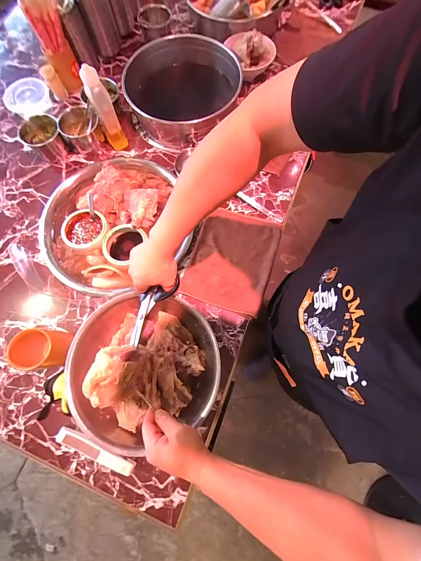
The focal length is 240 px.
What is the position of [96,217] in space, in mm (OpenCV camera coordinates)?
(-332, -184, 712)

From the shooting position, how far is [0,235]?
2.314 ft

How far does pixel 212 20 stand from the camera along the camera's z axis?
2.598 feet

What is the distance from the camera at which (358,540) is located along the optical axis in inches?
10.73

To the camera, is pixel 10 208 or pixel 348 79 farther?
pixel 10 208

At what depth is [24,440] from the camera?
22.32 inches

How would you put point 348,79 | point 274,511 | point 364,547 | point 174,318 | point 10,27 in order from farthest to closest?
point 10,27 > point 174,318 > point 274,511 > point 364,547 > point 348,79

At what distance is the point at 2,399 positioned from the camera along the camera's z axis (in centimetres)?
59.2

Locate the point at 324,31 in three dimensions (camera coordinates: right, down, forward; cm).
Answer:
(43.9, -96.3, 94.6)

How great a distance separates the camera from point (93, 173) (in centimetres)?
74.4

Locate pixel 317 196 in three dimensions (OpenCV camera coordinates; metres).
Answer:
(0.761, -0.598, 1.742)

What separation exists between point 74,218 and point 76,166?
181 mm

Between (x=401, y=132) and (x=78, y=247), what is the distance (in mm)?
709

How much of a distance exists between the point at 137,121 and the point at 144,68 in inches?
7.44

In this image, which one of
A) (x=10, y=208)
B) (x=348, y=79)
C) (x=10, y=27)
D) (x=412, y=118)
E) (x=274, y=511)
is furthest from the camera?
(x=10, y=27)

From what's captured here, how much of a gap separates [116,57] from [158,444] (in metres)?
1.18

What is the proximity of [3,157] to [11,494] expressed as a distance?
5.153 feet

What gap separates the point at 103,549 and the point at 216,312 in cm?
142.5

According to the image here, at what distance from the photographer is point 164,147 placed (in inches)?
30.91

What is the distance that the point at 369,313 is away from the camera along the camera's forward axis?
0.24 meters

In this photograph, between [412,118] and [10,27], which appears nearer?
[412,118]

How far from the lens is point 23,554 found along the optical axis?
3.825 ft

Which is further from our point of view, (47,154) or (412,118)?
(47,154)
